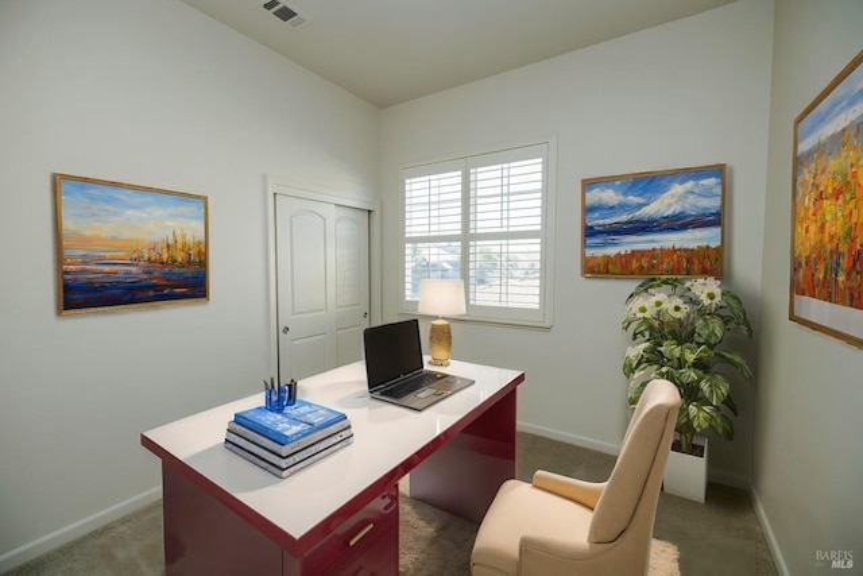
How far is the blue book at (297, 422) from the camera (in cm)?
120.9
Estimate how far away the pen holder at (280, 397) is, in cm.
132.1
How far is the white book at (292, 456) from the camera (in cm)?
116.1
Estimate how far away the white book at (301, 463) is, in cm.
114.7
